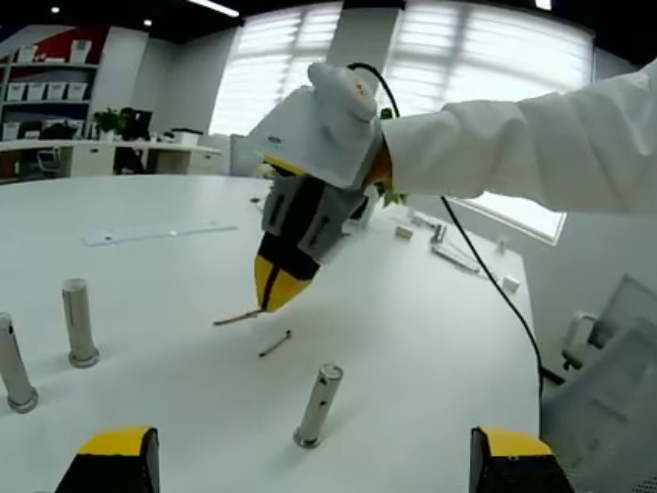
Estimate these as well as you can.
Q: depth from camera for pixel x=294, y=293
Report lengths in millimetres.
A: 265mm.
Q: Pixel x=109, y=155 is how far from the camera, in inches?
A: 86.5in.
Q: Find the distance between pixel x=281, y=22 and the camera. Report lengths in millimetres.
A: 3204mm.
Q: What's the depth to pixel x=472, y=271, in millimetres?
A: 831mm.
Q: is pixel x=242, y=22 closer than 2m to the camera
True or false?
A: False.
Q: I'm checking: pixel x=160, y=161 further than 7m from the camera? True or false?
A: False.
